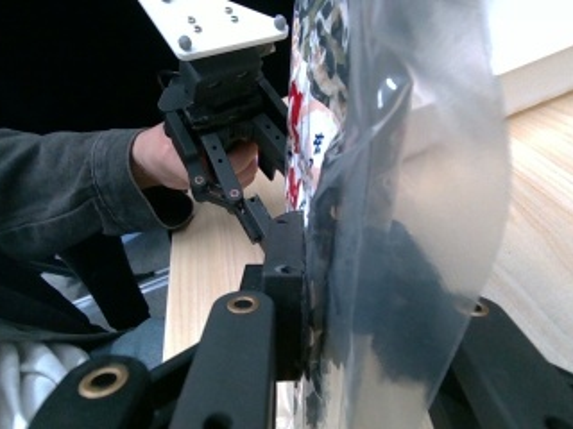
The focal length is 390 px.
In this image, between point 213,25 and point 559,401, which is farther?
point 213,25

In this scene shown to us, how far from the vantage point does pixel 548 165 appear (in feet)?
0.913

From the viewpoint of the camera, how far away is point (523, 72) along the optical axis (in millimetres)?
310

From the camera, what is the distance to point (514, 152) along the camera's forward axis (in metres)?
0.300

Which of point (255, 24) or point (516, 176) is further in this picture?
point (516, 176)

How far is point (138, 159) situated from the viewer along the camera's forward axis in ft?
1.042

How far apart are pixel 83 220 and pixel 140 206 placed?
5.5 centimetres

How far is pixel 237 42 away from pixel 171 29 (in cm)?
3.5

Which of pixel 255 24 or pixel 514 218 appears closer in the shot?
pixel 255 24

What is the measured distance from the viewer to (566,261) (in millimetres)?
218

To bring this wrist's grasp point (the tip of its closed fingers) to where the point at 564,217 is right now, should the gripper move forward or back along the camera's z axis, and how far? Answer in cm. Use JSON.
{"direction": "forward", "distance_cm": 12.8}

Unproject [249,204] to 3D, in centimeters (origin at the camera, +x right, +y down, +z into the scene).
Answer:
(-2.1, -0.6, 22.5)

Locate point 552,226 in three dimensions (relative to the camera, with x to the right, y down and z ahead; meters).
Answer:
(0.167, 0.007, 0.239)

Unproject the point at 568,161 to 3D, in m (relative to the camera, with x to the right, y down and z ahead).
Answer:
(0.203, -0.038, 0.273)

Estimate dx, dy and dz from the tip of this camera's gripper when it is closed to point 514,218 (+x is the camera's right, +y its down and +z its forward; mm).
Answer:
(140, -3, 141)

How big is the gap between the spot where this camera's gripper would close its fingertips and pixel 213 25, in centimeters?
15.8

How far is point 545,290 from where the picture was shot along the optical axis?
0.210 metres

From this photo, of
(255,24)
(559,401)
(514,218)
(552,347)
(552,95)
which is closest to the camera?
(559,401)

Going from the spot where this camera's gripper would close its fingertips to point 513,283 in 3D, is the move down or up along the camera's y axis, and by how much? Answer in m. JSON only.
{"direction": "down", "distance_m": 0.033}

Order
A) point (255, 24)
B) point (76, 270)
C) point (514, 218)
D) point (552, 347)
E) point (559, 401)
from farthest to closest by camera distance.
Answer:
point (76, 270) > point (514, 218) > point (255, 24) > point (552, 347) > point (559, 401)

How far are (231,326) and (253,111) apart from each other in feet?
0.691

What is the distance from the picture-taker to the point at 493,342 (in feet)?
0.206

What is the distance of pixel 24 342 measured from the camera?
0.345m

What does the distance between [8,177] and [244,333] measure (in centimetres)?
36.3

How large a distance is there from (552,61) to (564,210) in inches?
5.60

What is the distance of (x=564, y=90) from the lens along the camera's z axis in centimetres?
33.0

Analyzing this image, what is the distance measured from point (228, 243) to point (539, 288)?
23.4cm
